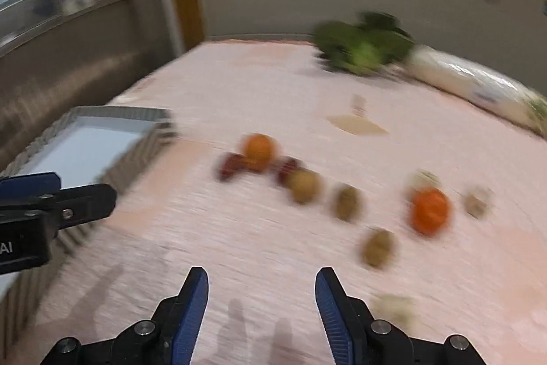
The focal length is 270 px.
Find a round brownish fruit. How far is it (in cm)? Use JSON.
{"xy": [258, 147], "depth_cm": 23.9}
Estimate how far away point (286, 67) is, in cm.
43.7
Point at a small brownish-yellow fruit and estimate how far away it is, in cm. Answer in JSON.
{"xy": [303, 183], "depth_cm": 21.0}
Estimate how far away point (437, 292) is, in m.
0.152
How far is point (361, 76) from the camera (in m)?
0.395
